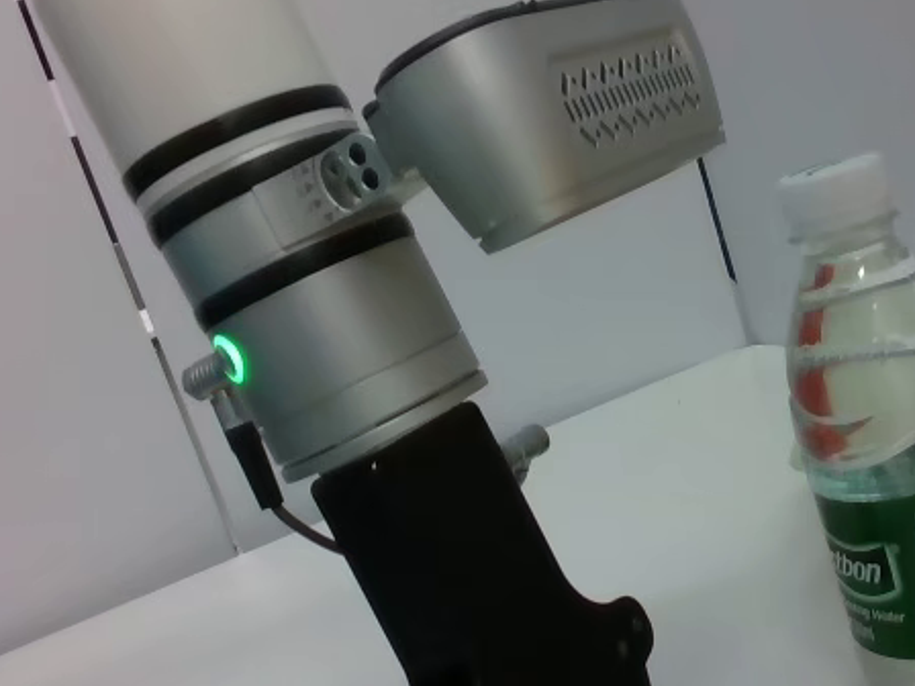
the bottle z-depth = 0.360 m
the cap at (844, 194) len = 0.031 m
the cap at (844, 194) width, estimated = 0.018 m
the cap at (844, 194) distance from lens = 0.355 m
